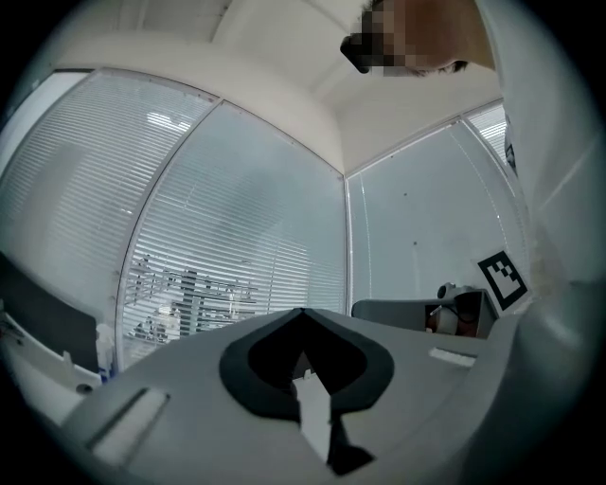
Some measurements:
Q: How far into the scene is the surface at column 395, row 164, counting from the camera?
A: 920 mm.
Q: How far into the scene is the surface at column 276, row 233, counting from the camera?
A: 719 mm.
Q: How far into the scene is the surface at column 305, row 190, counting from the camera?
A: 915 mm.
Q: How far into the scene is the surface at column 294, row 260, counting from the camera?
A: 754 mm.
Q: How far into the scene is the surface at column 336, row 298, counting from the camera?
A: 894 mm.
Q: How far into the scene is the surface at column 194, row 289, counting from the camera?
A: 443 mm.
